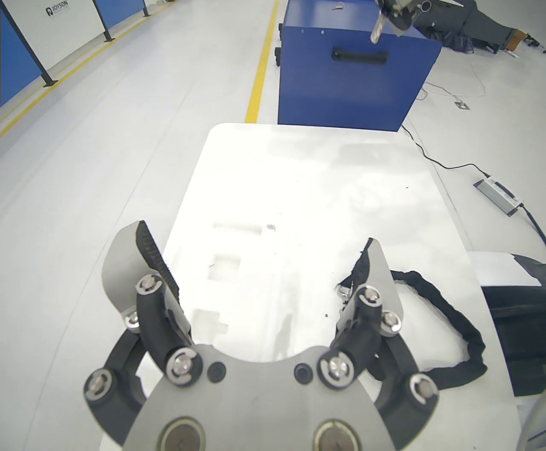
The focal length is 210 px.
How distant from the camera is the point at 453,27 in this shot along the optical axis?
243.8cm

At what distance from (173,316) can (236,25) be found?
4.246m

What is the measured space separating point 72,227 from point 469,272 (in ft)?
5.537

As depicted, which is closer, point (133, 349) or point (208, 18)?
point (133, 349)

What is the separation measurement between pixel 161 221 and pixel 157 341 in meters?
1.212

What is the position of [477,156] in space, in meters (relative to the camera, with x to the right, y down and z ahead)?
(1.680, -0.567, 1.450)

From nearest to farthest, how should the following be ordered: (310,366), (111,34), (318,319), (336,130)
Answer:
(310,366) → (318,319) → (336,130) → (111,34)

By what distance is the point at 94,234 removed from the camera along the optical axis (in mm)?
1116

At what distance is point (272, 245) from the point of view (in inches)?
14.17

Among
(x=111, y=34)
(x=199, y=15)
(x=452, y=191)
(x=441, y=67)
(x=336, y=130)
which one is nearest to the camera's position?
(x=336, y=130)

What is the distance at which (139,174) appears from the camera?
1352mm

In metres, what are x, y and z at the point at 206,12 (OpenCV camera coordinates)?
(-0.979, -3.882, 3.381)

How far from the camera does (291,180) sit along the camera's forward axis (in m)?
0.495

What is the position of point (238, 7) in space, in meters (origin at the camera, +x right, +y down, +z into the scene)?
(-0.418, -4.090, 3.483)

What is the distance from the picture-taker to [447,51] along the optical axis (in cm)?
249.6

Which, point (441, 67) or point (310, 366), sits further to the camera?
point (441, 67)

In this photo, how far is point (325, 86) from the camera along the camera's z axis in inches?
22.65

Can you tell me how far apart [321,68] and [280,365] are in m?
0.701

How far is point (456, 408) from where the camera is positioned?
0.250 m

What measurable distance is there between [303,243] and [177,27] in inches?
170.28

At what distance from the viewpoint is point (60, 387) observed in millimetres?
732

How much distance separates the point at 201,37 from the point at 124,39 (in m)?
1.254
